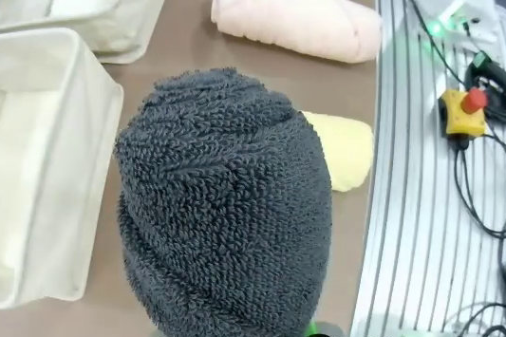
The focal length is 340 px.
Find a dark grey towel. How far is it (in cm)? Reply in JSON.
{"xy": [222, 243], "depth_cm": 8.2}
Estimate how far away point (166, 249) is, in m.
0.085
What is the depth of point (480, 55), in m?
0.523
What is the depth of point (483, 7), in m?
0.494
